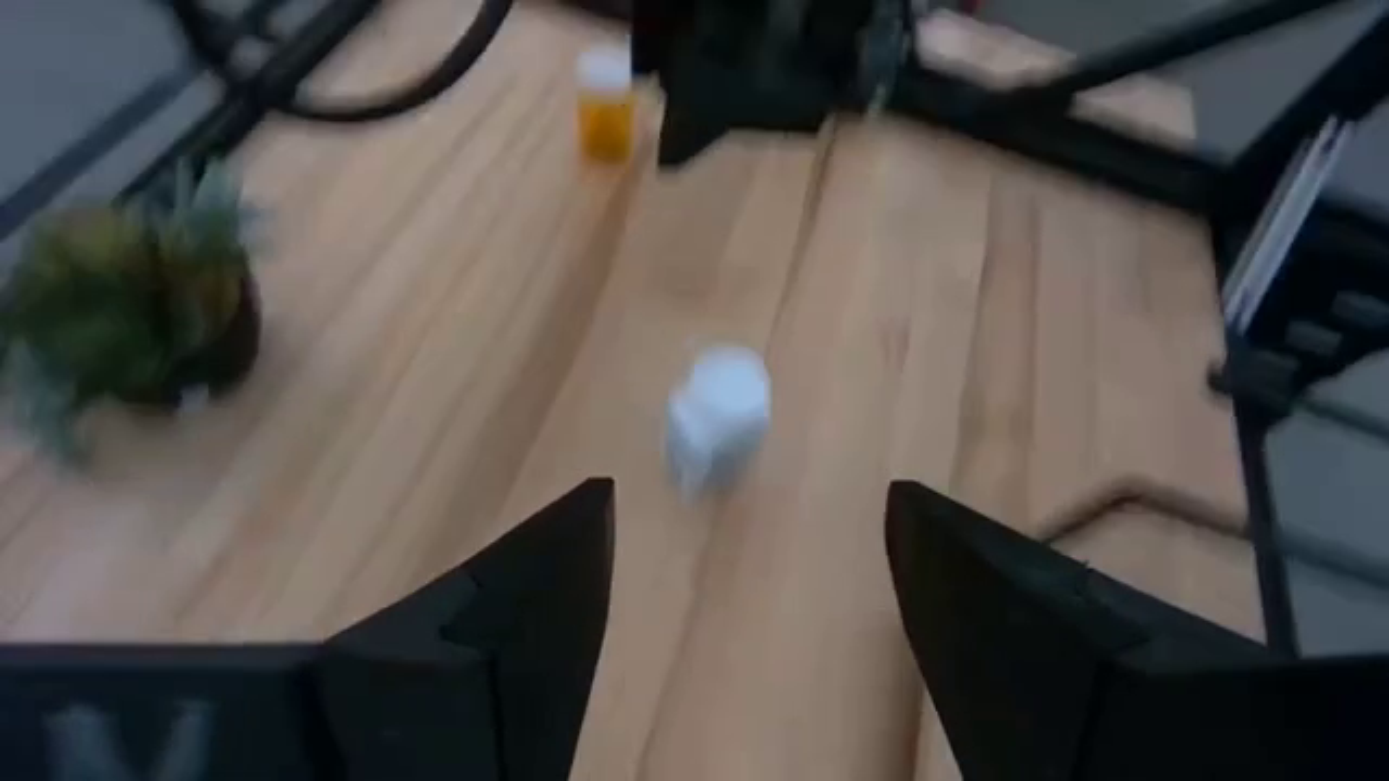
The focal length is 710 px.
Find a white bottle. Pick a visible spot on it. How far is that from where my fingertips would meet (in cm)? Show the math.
Where the fingertips would meet: at (764, 520), depth: about 11.0 cm
White bottle: at (719, 413), depth: about 33.7 cm
Forward = object depth - fingertip depth = 33.7 - 11.0 = 22.7 cm
Right of the fingertips: about -0.1 cm
Down from the fingertips: about -1.2 cm
Total distance = sqrt(forward^2 + right^2 + down^2) = sqrt(22.7^2 + (-0.1)^2 + (-1.2)^2) = 22.7 cm
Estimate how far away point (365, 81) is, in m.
0.532
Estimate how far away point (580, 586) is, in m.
0.082
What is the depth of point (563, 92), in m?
0.561
